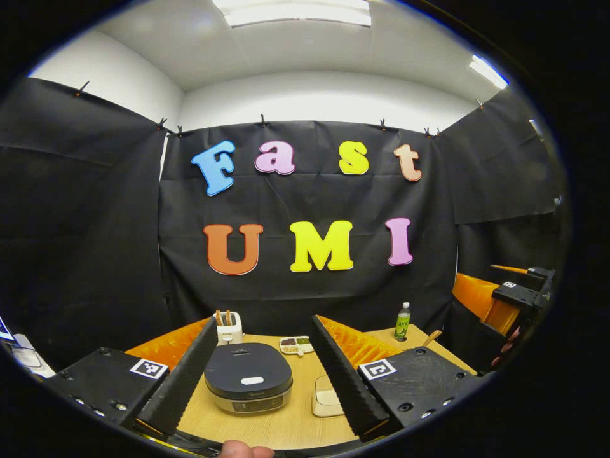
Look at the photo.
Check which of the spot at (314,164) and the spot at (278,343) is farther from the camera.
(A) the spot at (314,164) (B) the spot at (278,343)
(A) the spot at (314,164)
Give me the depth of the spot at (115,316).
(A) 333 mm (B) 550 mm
(B) 550 mm
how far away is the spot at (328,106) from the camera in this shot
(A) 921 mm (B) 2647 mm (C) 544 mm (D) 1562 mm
(D) 1562 mm
